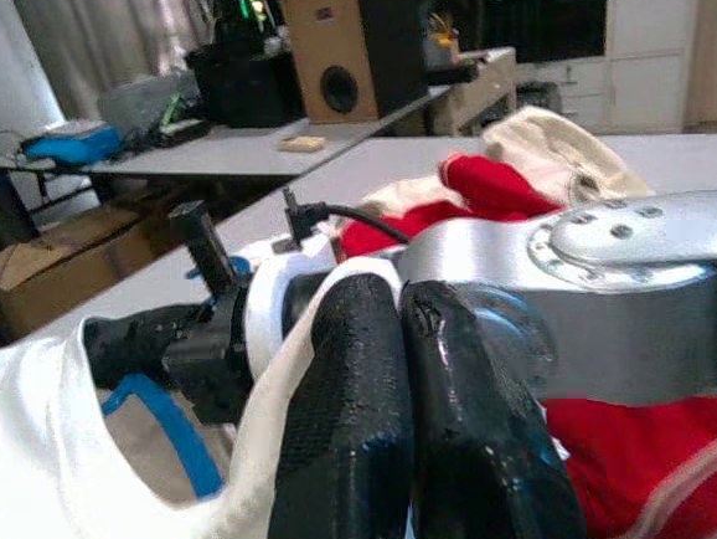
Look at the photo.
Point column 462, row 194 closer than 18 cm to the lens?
No.
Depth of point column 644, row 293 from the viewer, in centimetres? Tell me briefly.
The camera sees point column 644, row 293 at a depth of 13.9 cm.
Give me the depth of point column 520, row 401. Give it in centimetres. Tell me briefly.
The depth of point column 520, row 401 is 6.5 cm.
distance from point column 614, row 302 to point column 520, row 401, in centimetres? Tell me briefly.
The Euclidean distance from point column 614, row 302 to point column 520, row 401 measures 9.4 cm.
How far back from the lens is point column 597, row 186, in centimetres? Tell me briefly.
Point column 597, row 186 is at a depth of 48.3 cm.
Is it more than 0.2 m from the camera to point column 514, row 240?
No.
